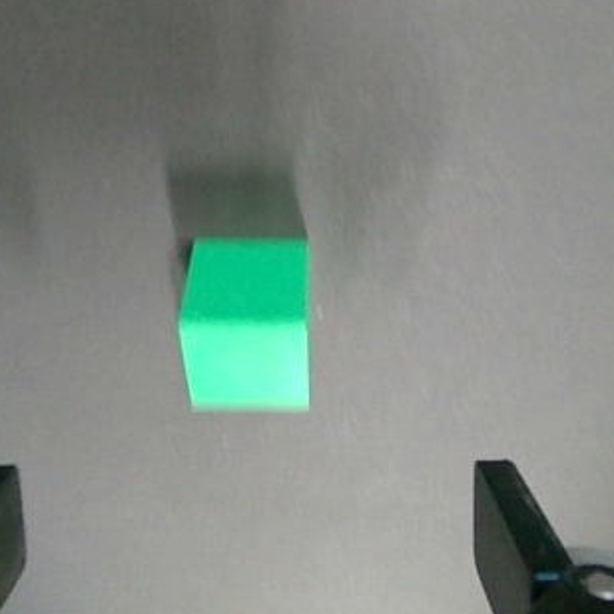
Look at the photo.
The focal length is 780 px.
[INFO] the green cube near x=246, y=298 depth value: 21.2 centimeters.
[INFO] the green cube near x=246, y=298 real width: 3.4 centimeters.
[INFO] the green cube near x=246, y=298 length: 4.9 centimeters.
